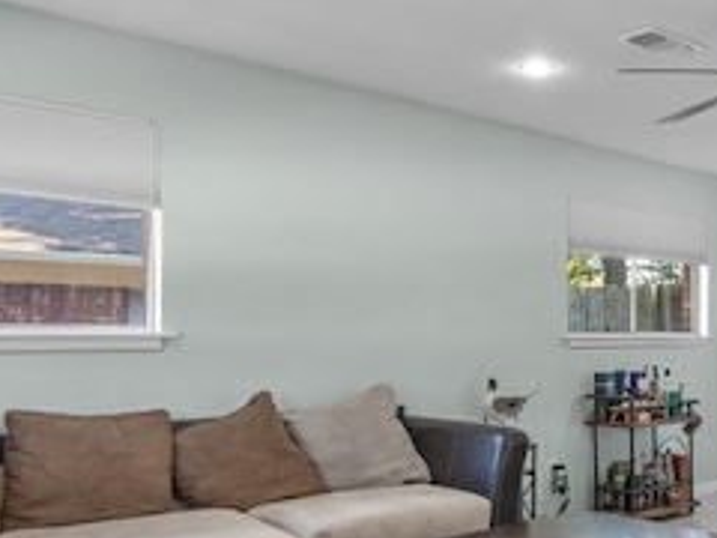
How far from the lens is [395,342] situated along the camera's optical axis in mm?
4894

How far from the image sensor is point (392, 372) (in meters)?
4.87

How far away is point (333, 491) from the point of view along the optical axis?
13.4 ft

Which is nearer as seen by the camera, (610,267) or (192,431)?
(192,431)

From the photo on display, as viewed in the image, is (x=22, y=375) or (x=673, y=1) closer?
(x=673, y=1)

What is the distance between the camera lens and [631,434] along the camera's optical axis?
5.63 meters

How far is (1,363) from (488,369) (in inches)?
98.5

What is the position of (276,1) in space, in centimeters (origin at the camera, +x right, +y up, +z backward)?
(-27, 102, -369)

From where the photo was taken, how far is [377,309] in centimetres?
485

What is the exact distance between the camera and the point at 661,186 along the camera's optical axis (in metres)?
6.25

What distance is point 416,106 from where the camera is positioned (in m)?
5.07

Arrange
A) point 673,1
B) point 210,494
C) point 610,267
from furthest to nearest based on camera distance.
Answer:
point 610,267, point 210,494, point 673,1

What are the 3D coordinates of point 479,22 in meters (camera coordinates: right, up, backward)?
(0.51, 1.00, -3.71)

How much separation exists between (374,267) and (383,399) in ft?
2.46

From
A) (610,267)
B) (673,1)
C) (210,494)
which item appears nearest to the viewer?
(673,1)

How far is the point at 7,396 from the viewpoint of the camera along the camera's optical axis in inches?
154

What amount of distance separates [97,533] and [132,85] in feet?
6.28

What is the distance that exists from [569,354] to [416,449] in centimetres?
167

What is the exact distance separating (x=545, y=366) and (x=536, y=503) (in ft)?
2.78

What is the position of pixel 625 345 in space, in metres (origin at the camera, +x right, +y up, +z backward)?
(1.83, -0.52, -5.92)

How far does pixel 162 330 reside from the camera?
423 centimetres

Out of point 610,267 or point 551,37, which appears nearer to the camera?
point 551,37

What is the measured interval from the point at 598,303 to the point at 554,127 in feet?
4.27
